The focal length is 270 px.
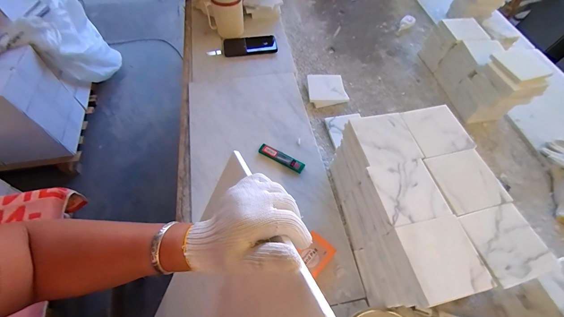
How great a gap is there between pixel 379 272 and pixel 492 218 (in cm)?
18.9

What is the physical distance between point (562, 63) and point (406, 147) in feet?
7.54

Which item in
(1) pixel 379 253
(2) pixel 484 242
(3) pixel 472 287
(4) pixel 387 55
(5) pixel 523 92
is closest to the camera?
(3) pixel 472 287

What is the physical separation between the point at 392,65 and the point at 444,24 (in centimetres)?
16.9

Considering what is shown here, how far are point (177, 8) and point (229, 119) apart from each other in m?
2.15

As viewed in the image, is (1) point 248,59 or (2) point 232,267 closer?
(2) point 232,267

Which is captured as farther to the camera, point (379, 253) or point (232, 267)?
point (379, 253)

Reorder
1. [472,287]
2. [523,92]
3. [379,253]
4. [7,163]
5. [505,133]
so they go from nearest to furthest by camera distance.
1. [472,287]
2. [379,253]
3. [523,92]
4. [505,133]
5. [7,163]

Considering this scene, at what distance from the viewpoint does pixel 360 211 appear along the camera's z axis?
1.644 ft

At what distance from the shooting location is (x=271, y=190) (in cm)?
29.3

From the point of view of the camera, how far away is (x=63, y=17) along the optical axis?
4.802 feet

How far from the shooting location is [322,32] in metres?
0.93

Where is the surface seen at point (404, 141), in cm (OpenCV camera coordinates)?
(21.3, -2.9, 46.3)

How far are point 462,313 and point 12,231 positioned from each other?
681 mm

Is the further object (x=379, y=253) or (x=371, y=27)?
(x=371, y=27)

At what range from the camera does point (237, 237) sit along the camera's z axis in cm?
25.6

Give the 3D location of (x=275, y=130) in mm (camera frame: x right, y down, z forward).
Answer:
(-17, -73, 685)

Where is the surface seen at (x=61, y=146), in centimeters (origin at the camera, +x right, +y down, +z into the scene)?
(-110.7, -6.0, 134.3)

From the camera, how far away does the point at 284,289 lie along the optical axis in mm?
238

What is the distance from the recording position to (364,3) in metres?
1.04

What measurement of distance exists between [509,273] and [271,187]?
0.34 meters

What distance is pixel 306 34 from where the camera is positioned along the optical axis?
919 millimetres

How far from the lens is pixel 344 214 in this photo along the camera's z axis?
0.57 m
